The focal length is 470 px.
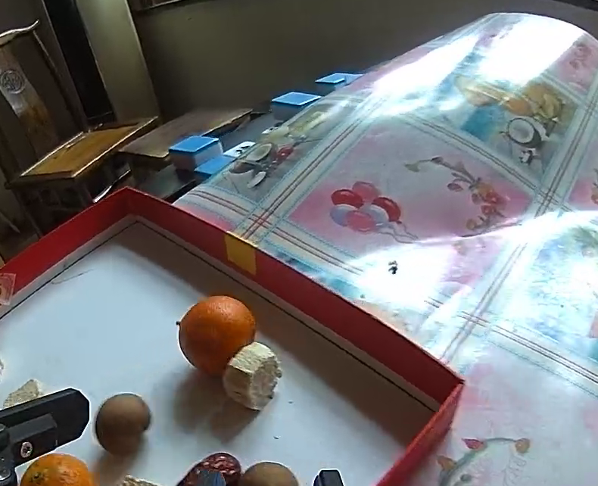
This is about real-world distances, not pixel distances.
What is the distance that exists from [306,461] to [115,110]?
1.81m

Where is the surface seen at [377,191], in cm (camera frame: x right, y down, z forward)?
(5.2, -3.6, 31.3)

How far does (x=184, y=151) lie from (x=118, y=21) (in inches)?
62.87

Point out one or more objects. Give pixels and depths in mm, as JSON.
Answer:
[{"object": "glossy patterned cloth", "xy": [597, 253], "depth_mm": 260}]

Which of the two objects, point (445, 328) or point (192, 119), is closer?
point (445, 328)

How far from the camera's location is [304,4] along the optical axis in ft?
4.55

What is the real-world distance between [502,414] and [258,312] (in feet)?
0.43

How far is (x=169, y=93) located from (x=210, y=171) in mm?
1745

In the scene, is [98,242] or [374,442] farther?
[98,242]

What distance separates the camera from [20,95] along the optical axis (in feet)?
4.56

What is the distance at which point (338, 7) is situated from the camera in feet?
4.36

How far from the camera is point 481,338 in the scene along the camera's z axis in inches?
8.51

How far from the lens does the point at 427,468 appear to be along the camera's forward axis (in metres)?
0.17

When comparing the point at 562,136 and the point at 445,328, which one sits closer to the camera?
the point at 445,328

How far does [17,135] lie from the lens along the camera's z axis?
1420 mm

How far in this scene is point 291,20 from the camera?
1448mm

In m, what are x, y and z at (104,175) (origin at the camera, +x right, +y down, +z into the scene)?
(-0.586, -0.235, 1.357)

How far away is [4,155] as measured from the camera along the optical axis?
1.39m
